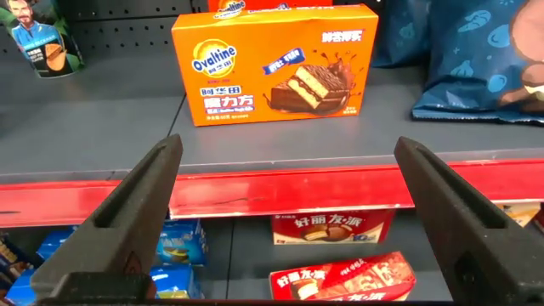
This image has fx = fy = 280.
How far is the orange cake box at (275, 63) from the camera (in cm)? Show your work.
Actual size ≈ 17.7 cm
Opposite edges: (181, 70), (369, 57)
Size in pixels = √((369 - 181)² + (70 - 57)²) = 188 px
Distance from the camera = focal length × actual size / size in pixels = 280 × 17.7 / 188 = 26.4 cm
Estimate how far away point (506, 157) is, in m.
0.244
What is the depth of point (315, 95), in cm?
28.1
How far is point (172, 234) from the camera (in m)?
0.547
